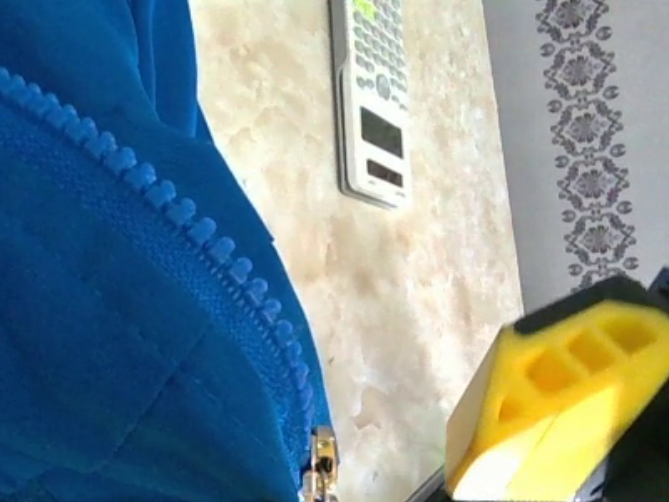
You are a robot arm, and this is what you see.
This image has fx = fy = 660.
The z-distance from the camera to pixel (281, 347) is 8.4 centimeters.
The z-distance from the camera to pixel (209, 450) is 8.3 centimeters.
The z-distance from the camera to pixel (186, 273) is 8.4 centimeters.
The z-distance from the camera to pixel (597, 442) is 16.1 centimeters.
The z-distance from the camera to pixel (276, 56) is 37.2 centimeters.
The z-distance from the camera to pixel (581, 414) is 14.4 centimeters.
